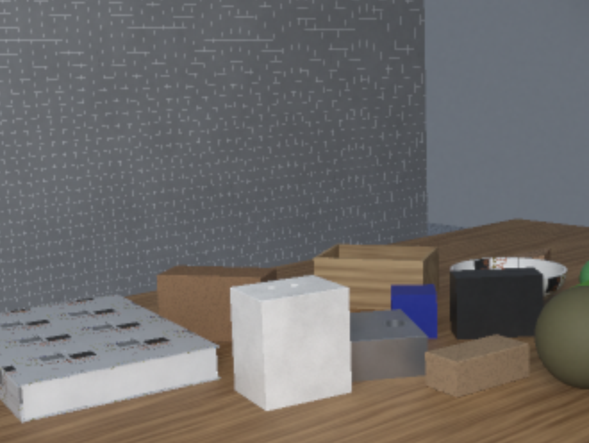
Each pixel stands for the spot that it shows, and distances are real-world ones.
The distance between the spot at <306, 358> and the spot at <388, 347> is 2.7 in.
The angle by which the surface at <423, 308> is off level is 90°.
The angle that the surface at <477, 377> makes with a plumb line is 0°.
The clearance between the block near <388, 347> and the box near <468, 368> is 0.6 in.
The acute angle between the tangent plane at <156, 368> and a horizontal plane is 88°.
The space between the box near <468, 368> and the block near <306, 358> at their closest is 2.0 in.
